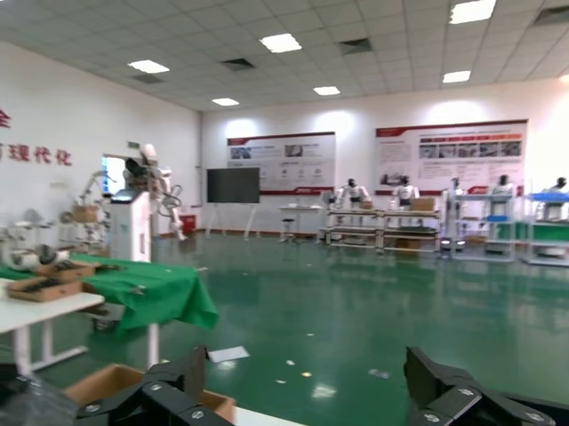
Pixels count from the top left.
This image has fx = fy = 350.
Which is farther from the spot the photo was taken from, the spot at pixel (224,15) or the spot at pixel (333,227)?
The spot at pixel (333,227).

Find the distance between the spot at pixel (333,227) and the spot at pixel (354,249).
0.59 meters.

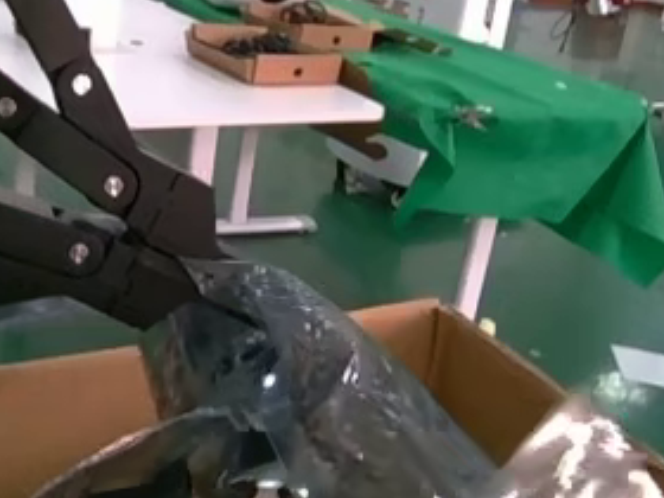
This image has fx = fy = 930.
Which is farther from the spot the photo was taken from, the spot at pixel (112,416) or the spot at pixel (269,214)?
The spot at pixel (269,214).

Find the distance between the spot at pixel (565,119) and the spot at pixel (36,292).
1.65 meters.

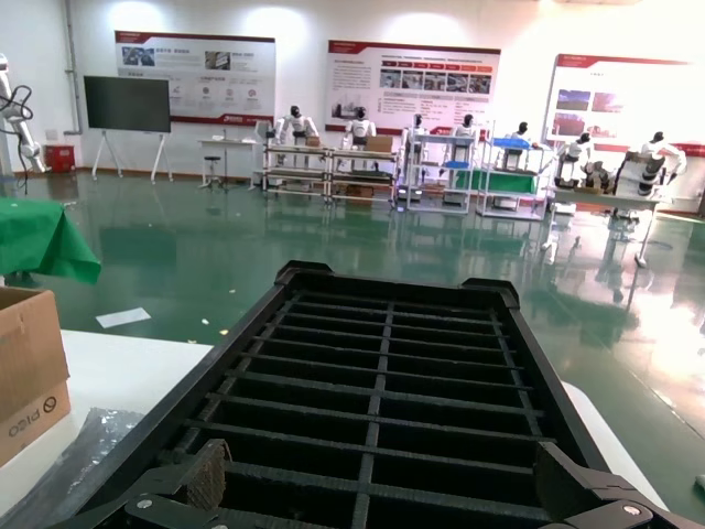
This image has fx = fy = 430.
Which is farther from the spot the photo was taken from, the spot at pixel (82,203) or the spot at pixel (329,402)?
The spot at pixel (82,203).

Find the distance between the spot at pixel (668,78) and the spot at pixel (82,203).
7.66 meters.

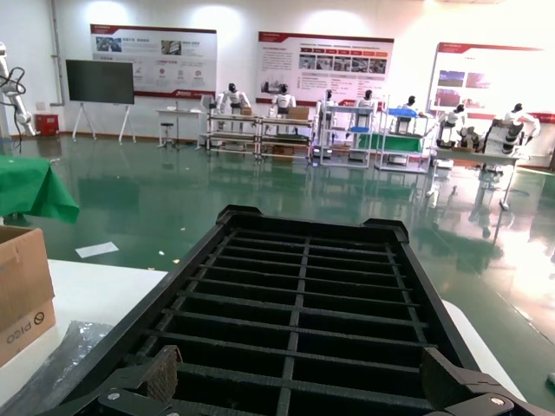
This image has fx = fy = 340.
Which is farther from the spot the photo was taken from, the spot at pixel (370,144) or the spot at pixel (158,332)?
The spot at pixel (370,144).

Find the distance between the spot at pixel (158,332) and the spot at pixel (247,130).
6.21 meters.

